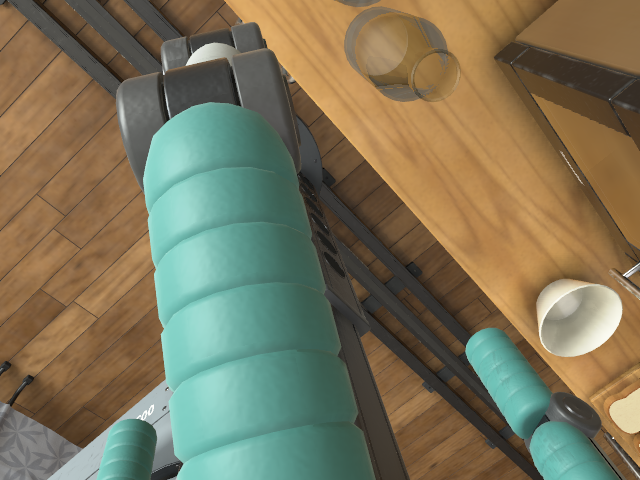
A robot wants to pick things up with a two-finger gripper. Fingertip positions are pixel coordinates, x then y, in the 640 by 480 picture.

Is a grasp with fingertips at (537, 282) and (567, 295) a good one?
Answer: Yes

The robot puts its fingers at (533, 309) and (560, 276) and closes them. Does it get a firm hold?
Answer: No

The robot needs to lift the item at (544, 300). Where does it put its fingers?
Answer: [[533, 283], [560, 302]]

